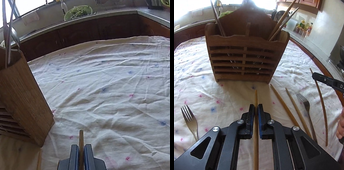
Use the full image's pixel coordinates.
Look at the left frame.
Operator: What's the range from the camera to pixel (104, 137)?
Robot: Roughly 18.8 cm.
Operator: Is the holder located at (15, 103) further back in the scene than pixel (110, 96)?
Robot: no
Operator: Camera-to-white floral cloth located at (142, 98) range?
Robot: 23.0 cm from the camera.
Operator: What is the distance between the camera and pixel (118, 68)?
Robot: Approximately 33.6 cm.
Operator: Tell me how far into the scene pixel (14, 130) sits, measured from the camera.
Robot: Maybe 19.2 cm.
